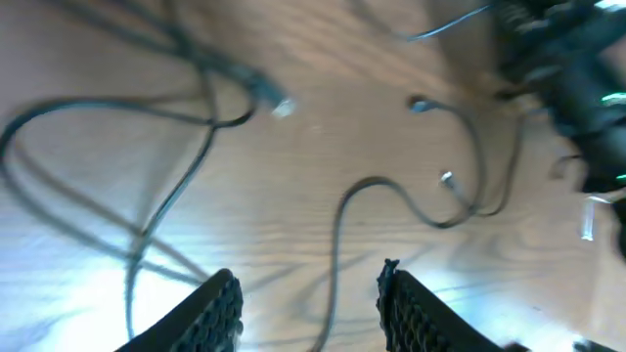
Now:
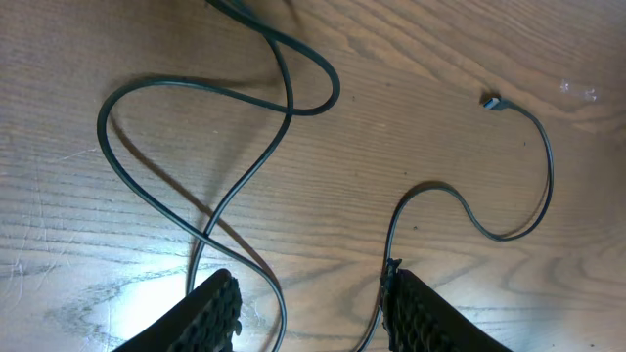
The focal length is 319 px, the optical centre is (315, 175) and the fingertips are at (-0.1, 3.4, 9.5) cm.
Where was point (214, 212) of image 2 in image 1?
[148, 233]
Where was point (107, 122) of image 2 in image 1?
[10, 152]
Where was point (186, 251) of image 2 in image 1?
[120, 278]
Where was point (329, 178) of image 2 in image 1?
[267, 185]
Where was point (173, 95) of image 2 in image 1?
[88, 118]
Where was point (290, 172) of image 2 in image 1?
[227, 183]
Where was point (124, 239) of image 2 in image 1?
[48, 274]
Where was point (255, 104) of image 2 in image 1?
[178, 119]
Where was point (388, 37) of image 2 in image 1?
[312, 41]
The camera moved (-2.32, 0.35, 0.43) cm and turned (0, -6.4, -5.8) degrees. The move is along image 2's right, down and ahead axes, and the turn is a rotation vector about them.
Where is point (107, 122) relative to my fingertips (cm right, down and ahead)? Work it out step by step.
Same point in image 1: (10, 152)
Lens distortion: small
Corrected for the turn = (10, 152) rotated by (0, 6.4, 5.8) degrees = (75, 128)
Parallax in x = 75 - 107 = -32 px
Pixels from centre = 75 - 315 = -240 px
Depth = (focal length * move right - pixels from centre * move ahead) / parallax = (319 * (-2.32) - (-240) * 0.43) / (-32) = (-740.08 - (-103.2)) / (-32) = -636.88 / (-32) = 19.9 cm
Right of the camera ~ -13.2 cm
Down from the camera ~ -3.3 cm
From the fingertips = (right, down, depth) - fingertips = (-13.2, -3.3, 19.9) - (-0.1, 3.4, 9.5) = (-13.1, -6.7, 10.4) cm
Is that point where the fingertips would close? no
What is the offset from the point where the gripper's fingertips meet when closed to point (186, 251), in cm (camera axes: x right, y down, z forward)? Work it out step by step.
Same point in image 1: (120, 278)
Lens distortion: small
Corrected for the turn = (120, 278) rotated by (0, 6.4, 5.8) degrees = (157, 255)
Parallax in x = 157 - 186 = -29 px
Pixels from centre = 157 - 315 = -158 px
Depth = (focal length * move right - pixels from centre * move ahead) / parallax = (319 * (-2.32) - (-158) * 0.43) / (-29) = (-740.08 - (-67.94)) / (-29) = -672.14 / (-29) = 23.2 cm
Right of the camera = (x - centre x) * depth / focal length = (186 - 315) * 23.2 / 319 = -9.4 cm
Down from the camera = (y - centre y) * depth / focal length = (251 - 175) * 23.2 / 319 = 5.5 cm
From the fingertips = (right, down, depth) - fingertips = (-9.4, 5.5, 23.2) - (-0.1, 3.4, 9.5) = (-9.3, 2.1, 13.7) cm
Is that point where the fingertips would close? no
